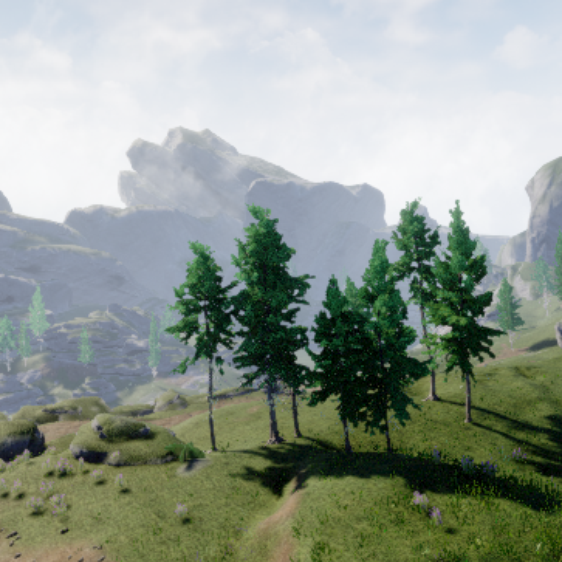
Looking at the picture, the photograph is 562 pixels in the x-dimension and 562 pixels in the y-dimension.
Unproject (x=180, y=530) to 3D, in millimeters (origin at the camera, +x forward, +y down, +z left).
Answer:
(23134, 10368, 4328)

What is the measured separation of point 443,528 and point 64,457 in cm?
2138

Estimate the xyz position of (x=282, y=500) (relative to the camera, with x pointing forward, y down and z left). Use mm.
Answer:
(24072, 9546, -41)

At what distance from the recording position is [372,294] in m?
26.4

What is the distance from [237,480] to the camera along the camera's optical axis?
2665 centimetres

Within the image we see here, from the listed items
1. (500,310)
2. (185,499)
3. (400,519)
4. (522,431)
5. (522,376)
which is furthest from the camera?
(500,310)

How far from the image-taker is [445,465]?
2365cm

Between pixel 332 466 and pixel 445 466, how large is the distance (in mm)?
5041

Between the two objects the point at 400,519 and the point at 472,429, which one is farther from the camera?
the point at 472,429

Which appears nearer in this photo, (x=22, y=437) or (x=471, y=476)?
(x=471, y=476)

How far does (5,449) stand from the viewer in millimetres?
32781

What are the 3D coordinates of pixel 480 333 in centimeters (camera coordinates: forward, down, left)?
(2980, 280, -1155)

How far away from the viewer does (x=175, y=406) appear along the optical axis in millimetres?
66288

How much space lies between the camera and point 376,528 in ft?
62.3

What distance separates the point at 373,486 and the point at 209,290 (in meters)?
13.4

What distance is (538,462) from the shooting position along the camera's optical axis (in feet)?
92.1

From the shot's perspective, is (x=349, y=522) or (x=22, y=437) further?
(x=22, y=437)

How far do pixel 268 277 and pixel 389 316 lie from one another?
7.11 m

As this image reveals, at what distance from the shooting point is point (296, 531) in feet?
66.8

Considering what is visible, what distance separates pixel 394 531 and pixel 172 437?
625 inches

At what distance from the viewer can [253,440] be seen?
108ft

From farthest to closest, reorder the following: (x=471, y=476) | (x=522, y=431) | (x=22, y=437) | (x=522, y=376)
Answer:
(x=522, y=376)
(x=22, y=437)
(x=522, y=431)
(x=471, y=476)

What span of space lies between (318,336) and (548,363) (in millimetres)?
26742
